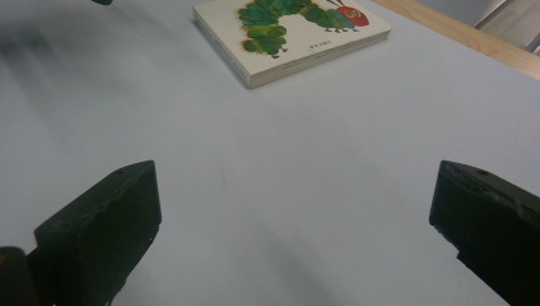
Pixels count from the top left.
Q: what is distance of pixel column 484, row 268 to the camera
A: 7.0 cm
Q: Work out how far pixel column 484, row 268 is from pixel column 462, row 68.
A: 27.9 cm
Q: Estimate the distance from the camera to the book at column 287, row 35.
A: 27.0 cm
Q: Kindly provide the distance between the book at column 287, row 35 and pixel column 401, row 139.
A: 14.5 cm
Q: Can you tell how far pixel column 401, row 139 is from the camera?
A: 22.0 cm
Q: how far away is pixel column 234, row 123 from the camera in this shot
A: 22.0 cm
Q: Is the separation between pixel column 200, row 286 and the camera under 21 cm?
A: yes
